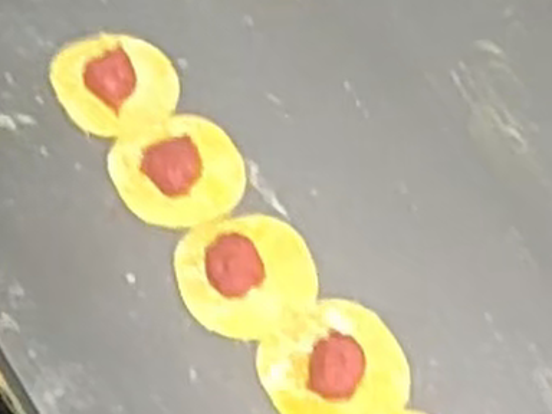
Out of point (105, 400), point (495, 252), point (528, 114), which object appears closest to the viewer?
point (105, 400)

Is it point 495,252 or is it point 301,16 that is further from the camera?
point 301,16

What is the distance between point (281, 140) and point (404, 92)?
0.10m

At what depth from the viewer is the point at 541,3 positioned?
2.718 ft

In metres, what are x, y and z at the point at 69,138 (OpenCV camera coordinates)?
(-0.131, -0.043, 0.696)

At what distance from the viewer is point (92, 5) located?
0.76 meters

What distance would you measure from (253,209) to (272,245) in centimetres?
3.1

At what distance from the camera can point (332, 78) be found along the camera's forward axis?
0.76m

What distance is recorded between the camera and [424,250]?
69.5 cm

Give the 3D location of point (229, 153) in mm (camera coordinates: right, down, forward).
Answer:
(-30, -34, 704)

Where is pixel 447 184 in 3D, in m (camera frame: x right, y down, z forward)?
(0.111, -0.015, 0.724)

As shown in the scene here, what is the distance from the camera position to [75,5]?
0.76 meters

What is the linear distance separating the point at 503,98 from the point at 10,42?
342 mm

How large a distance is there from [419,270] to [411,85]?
0.485 feet

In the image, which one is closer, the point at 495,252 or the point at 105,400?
the point at 105,400

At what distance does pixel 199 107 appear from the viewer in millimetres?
732

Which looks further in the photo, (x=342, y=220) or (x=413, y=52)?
(x=413, y=52)

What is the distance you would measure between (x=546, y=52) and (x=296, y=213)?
0.24m

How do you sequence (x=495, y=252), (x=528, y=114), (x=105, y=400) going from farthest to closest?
(x=528, y=114), (x=495, y=252), (x=105, y=400)

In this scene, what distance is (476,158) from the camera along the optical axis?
0.74 metres

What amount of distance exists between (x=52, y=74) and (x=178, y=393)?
0.24 m

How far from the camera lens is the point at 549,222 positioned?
2.371 feet

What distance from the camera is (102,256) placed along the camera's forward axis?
25.82 inches
